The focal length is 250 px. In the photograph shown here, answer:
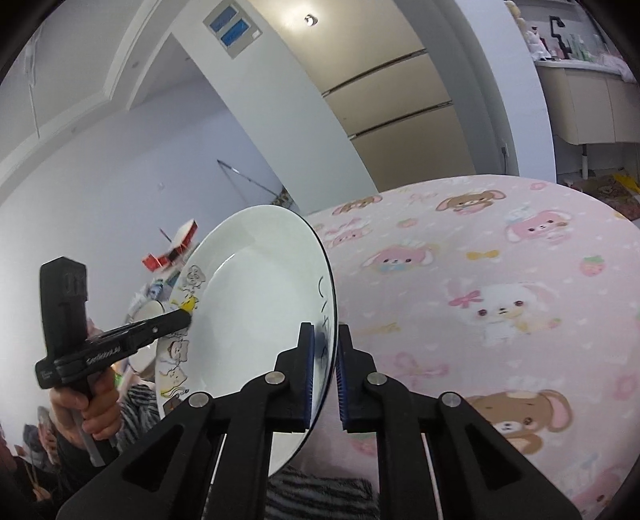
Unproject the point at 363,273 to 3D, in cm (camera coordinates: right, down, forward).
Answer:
(5.2, 0.8, 28.4)

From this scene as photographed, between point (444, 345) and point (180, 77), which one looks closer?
point (444, 345)

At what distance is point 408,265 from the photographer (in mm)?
253

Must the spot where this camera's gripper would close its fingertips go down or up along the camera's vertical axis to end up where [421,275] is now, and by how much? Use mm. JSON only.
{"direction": "up", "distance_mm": 28}

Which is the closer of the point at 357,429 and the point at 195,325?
the point at 357,429

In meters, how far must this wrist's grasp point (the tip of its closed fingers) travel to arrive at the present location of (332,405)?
0.091

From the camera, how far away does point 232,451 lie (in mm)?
45

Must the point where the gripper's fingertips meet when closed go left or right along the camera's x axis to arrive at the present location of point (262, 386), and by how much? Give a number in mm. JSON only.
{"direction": "left", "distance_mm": 19}

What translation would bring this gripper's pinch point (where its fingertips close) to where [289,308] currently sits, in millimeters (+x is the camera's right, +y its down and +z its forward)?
(-21, -9, 31)

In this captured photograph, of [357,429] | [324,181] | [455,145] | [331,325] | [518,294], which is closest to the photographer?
[357,429]

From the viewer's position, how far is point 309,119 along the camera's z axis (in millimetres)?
1534

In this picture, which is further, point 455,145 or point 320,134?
point 320,134

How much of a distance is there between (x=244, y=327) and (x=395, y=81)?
1065mm

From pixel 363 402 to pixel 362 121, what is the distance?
1147 mm

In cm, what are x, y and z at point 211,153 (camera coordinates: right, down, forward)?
(-142.5, -149.5, 277.7)

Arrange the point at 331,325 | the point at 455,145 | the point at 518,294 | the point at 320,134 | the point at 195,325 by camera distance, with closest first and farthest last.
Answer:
1. the point at 331,325
2. the point at 518,294
3. the point at 195,325
4. the point at 455,145
5. the point at 320,134

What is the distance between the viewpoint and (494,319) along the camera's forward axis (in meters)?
0.154

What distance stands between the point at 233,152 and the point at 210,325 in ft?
11.450

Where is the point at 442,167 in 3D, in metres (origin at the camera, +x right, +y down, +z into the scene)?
(0.567, -0.461, 0.963)

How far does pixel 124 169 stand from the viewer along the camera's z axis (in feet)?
6.135

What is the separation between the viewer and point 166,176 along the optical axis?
229.2cm

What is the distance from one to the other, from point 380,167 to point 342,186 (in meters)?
0.799

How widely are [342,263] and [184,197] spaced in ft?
9.228

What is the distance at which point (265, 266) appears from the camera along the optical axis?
187 mm

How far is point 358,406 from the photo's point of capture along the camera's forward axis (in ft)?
0.218

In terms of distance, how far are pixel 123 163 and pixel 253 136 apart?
5.203ft

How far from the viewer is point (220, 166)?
2893 millimetres
